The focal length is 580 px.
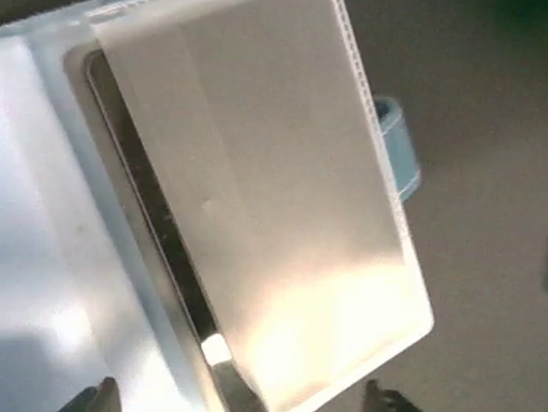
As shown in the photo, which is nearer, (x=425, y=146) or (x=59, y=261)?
(x=59, y=261)

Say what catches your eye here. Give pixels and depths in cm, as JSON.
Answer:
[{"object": "card", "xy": [160, 246], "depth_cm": 11.1}]

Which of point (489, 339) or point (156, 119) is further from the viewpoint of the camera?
point (489, 339)

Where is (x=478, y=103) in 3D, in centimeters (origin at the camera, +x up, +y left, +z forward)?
(3.3, -6.6, 19.2)

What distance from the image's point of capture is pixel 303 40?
4.81 inches

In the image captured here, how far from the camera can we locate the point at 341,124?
12.9cm

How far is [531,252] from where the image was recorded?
0.214 m

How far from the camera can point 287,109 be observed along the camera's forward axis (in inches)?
4.79

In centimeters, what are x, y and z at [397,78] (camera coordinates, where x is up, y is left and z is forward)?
(3.6, -3.5, 16.8)

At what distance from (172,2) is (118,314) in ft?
0.193

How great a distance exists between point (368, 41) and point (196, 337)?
0.094 m

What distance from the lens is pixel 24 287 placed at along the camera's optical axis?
0.093 m

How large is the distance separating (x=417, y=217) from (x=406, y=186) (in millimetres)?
30

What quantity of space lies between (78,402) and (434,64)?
143mm

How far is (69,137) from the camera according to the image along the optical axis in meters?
0.099

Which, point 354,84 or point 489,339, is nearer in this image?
point 354,84

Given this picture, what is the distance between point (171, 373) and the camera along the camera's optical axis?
0.112 m

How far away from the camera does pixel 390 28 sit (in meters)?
0.166
